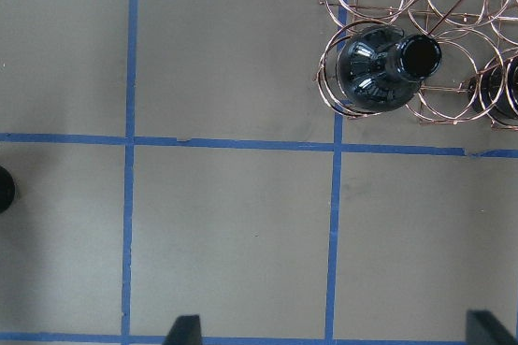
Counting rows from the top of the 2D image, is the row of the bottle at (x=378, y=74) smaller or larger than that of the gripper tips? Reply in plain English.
The row number is smaller for the bottle at (x=378, y=74).

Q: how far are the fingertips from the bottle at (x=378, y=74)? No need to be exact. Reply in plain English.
The fingertips are 8 inches from the bottle at (x=378, y=74).

